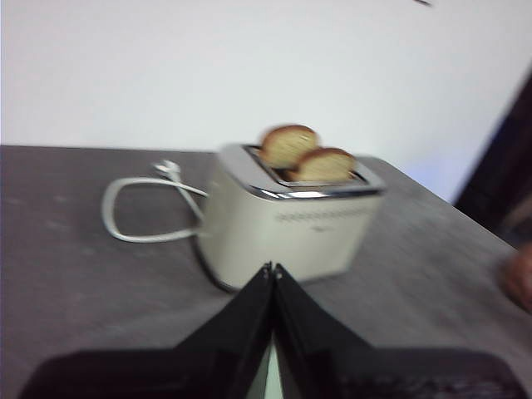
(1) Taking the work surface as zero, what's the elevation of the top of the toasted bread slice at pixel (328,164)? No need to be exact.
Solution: It reaches 22 centimeters.
